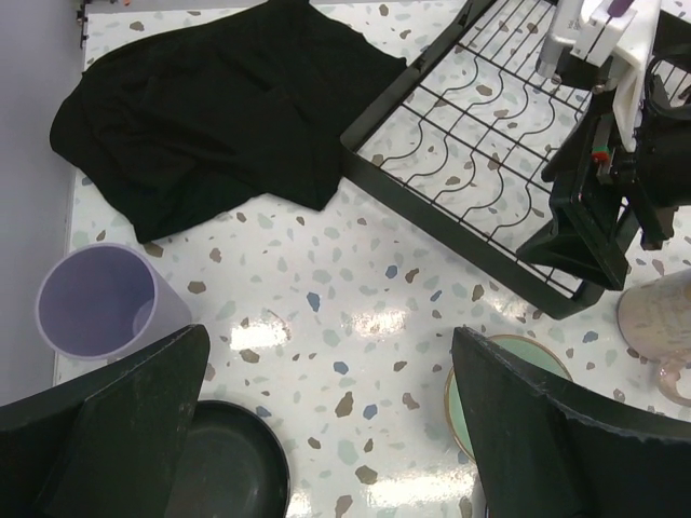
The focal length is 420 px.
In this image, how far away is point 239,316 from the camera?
434mm

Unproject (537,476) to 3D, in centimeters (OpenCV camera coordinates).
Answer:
(3.6, 4.2, 8.2)

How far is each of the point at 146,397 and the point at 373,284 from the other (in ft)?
1.18

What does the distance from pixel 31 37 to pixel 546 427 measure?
0.60 meters

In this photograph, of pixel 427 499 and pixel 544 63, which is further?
pixel 427 499

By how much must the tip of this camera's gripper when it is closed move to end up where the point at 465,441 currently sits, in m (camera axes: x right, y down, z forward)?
(0.105, 0.128, 0.207)

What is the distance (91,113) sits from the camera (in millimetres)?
443

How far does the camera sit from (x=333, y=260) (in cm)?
45.7

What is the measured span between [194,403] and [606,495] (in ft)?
0.38

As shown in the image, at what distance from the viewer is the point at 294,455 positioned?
400 mm

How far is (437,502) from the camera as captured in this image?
0.40m

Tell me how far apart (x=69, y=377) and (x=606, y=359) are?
0.55 meters

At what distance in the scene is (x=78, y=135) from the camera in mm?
443

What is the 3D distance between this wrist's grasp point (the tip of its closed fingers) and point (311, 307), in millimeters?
296

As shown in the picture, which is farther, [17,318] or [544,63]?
[17,318]

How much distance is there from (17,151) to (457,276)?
465 mm

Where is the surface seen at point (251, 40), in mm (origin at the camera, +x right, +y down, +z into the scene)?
(-123, -270, 508)

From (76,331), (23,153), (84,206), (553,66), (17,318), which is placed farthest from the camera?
(84,206)

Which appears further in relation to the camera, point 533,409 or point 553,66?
point 553,66

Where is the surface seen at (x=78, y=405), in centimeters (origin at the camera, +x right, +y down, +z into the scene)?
(-5.1, 2.6, 7.7)

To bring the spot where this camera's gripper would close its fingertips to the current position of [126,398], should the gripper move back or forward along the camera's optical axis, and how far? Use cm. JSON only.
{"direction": "back", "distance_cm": 5.6}

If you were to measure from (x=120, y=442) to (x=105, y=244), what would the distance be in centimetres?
27.1

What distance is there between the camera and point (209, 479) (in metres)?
0.38

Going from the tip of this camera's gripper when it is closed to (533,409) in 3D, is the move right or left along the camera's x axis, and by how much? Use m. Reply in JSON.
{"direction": "right", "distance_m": 0.044}

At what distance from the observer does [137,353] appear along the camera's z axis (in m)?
0.11

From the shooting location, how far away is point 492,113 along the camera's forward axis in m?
0.52

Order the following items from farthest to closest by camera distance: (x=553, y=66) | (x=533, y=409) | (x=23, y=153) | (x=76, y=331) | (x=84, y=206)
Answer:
1. (x=84, y=206)
2. (x=23, y=153)
3. (x=76, y=331)
4. (x=553, y=66)
5. (x=533, y=409)
